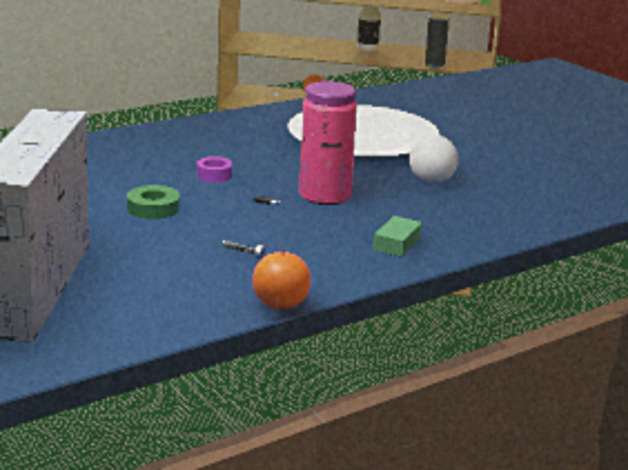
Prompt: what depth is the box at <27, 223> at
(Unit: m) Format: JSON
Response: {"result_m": 1.04}

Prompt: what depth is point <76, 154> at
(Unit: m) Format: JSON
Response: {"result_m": 1.20}

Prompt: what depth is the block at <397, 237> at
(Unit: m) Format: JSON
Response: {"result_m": 1.31}

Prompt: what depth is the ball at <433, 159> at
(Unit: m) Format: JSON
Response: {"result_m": 1.49}

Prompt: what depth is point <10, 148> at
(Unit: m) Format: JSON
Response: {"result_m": 1.11}

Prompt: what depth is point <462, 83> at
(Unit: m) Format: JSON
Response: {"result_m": 1.98}

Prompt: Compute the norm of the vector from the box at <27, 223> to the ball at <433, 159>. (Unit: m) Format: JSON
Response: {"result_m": 0.62}

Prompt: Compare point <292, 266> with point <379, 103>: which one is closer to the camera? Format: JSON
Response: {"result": "point <292, 266>"}

